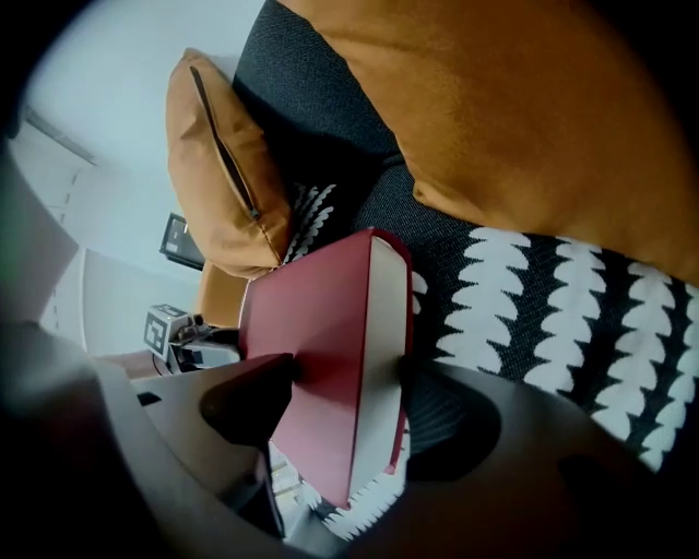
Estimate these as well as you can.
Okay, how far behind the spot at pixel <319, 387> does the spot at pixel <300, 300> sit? 2.3 cm
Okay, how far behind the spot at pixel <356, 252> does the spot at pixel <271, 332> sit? 2.4 cm
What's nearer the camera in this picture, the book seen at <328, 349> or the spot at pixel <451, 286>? the book seen at <328, 349>
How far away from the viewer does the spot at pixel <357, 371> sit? 6.9 cm
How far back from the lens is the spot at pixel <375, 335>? 7.6 cm
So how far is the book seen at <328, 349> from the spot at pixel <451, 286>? 9.7 cm
